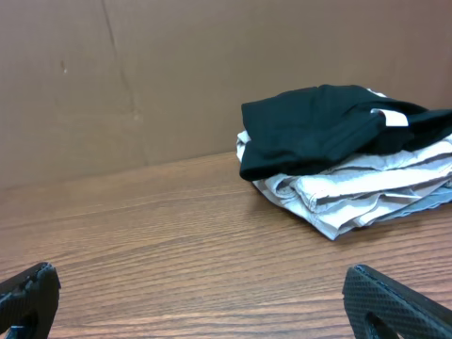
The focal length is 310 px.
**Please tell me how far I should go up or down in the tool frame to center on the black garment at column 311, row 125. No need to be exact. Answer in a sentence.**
The up/down offset of the black garment at column 311, row 125 from the tool axis, in the gripper's own frame, is 0.05 m down.

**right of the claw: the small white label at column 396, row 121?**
yep

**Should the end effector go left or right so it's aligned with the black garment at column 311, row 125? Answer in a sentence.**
Aligning the TCP with the black garment at column 311, row 125 requires a shift to the right.

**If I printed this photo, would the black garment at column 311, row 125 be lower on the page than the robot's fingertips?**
Nope.

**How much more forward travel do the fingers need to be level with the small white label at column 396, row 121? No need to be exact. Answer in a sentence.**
Projected onto the approach axis, the distance from the fingertips to the small white label at column 396, row 121 comes to 0.25 m.

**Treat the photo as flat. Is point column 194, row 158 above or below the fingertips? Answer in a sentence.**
Point column 194, row 158 appears above the fingertips in the photo.

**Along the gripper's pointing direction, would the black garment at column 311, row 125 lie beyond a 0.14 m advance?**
yep

